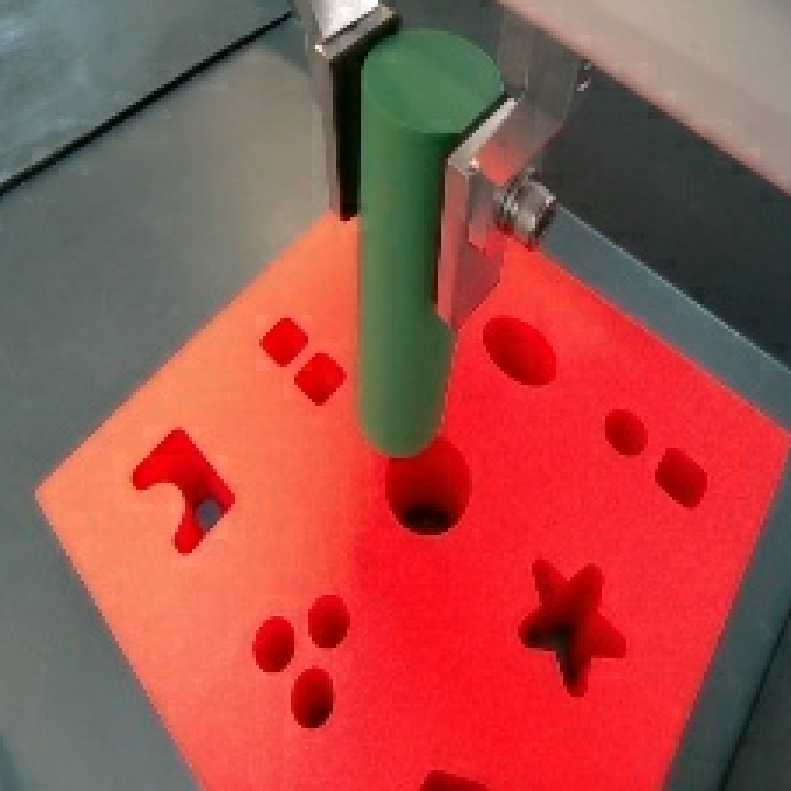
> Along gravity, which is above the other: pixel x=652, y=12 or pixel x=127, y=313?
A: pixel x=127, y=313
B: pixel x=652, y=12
B
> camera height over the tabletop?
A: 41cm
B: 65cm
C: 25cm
C
